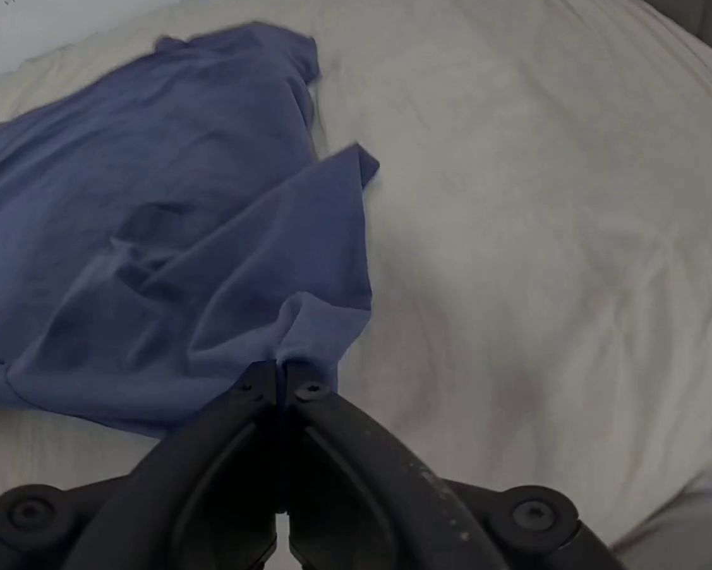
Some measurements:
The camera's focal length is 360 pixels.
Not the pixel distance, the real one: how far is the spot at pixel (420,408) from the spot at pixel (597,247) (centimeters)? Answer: 13.7 cm.
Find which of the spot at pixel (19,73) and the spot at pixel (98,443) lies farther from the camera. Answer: The spot at pixel (19,73).
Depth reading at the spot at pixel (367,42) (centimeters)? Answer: 33.4 cm.
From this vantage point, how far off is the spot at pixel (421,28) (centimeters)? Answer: 34.4 cm.
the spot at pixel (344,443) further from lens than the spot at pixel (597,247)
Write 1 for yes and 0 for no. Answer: 0
